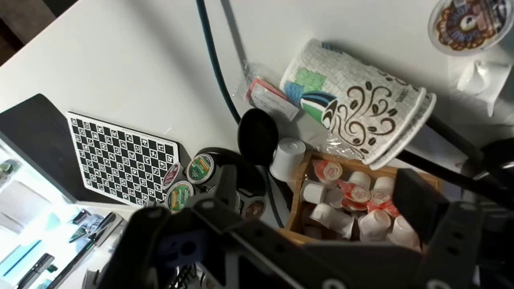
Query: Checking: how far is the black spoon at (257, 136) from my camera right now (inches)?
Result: 15.5
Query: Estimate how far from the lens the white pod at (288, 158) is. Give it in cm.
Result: 39.0
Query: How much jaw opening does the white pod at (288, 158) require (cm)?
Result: 3.7
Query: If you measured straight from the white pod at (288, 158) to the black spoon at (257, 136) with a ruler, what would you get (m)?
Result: 0.050
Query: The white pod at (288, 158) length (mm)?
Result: 60
